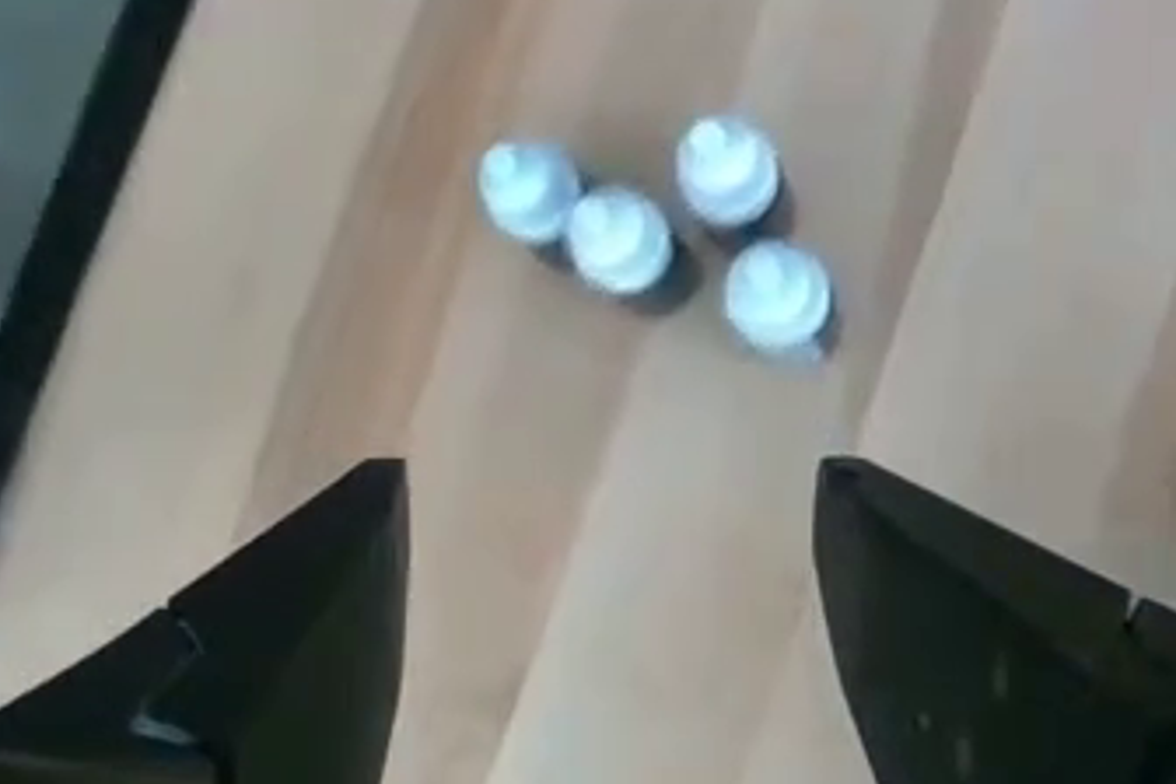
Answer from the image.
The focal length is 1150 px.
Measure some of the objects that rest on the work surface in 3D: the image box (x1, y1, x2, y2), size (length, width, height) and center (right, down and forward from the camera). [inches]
- small white bottle: [724, 242, 836, 364], [0.7, 0.7, 1.4], [1.4, -0.6, 8.3] in
- small white bottle: [567, 186, 696, 315], [0.7, 0.6, 1.5], [0.3, -1.0, 8.6] in

